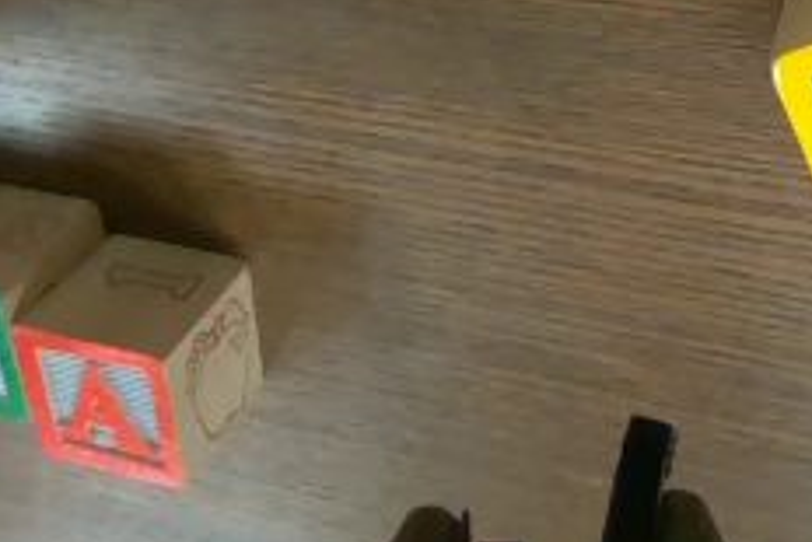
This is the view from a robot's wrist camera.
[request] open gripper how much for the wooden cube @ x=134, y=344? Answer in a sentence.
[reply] Side to side, the width of the wooden cube @ x=134, y=344 is about 4.6 centimeters.
